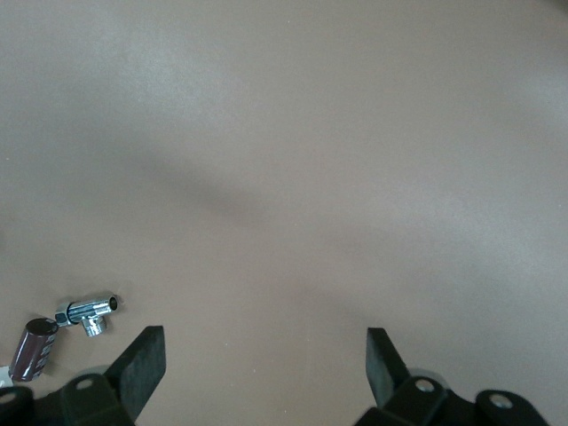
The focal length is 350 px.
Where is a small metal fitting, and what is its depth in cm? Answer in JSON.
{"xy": [87, 312], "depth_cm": 35.4}
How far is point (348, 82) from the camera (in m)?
0.323
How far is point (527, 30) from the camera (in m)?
0.308
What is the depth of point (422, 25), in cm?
31.2
